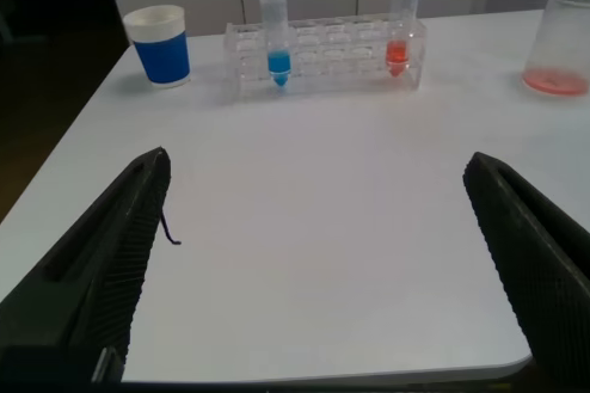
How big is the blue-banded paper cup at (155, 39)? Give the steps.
Physical size: about 10.7 cm
Edges: (152, 6), (160, 87)
Size in the image = sqrt((160 - 152)^2 + (87 - 6)^2) = 81 px
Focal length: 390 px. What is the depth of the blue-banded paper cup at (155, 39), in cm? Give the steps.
Depth = focal length * physical size / size in the image = 390 * 10.7 / 81 = 51.5 cm
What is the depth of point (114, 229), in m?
0.08
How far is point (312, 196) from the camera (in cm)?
34.9
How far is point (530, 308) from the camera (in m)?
0.08
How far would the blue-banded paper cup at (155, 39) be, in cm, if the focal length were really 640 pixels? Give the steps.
Depth = focal length * physical size / size in the image = 640 * 10.7 / 81 = 84.5 cm
